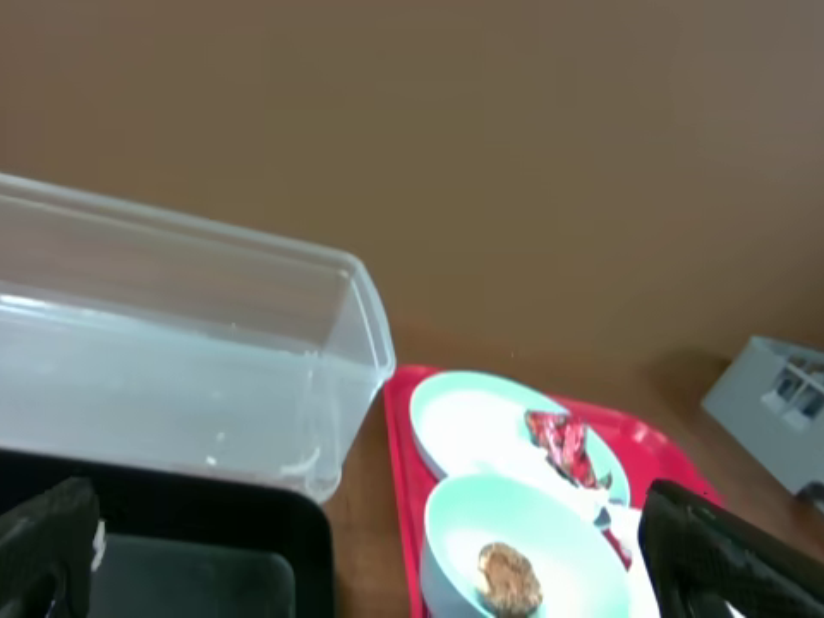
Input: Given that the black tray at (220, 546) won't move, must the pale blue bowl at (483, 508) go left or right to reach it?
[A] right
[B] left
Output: B
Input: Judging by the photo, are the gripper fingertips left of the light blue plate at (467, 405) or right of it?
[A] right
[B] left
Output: B
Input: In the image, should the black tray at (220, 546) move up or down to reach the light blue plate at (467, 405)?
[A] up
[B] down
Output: A
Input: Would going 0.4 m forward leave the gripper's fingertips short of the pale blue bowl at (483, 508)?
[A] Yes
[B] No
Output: B
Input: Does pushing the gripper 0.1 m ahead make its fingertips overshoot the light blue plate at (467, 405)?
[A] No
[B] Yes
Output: A
